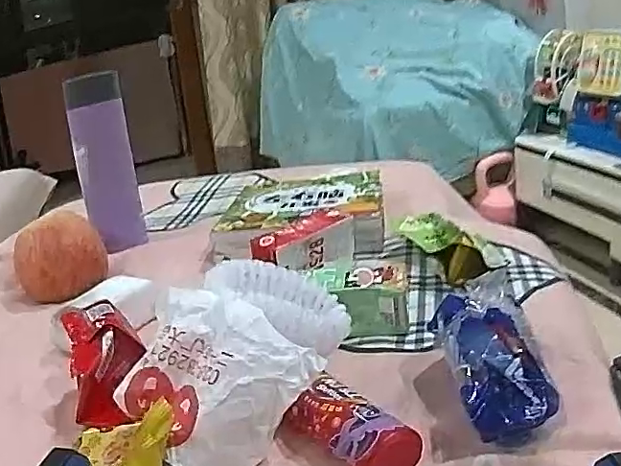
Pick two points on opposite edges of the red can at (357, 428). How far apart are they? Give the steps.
Physical span ≈ 3.1 cm
Endpoints: (338, 459), (373, 404)
Span in pixels = √((373 − 338)² + (459 − 404)²) = 65 px
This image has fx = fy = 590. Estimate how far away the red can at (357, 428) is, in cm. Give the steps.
Depth = focal length × physical span ÷ span in pixels = 590 × 3.1 ÷ 65 = 28.1 cm
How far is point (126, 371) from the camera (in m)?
0.328
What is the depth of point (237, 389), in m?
0.265
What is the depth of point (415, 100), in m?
1.702
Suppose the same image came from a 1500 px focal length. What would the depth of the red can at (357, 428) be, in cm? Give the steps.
Depth = focal length × physical span ÷ span in pixels = 1500 × 3.1 ÷ 65 = 71.5 cm
